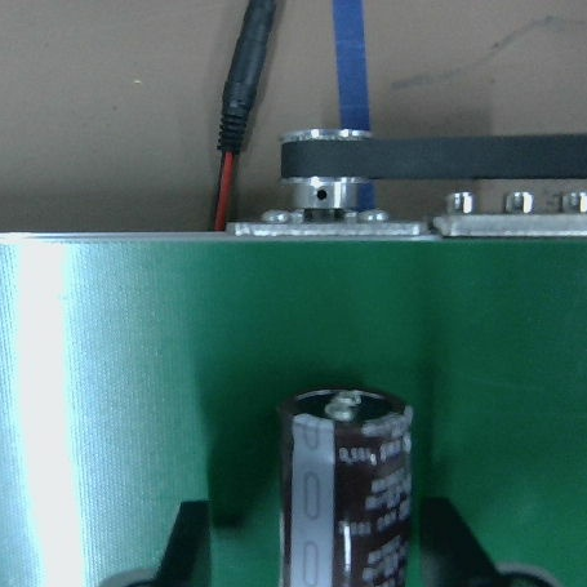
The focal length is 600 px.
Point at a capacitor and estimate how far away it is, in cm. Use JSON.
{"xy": [347, 437], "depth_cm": 13.0}
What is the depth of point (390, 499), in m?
0.14
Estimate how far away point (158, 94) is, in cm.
20.8
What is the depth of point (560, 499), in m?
0.16
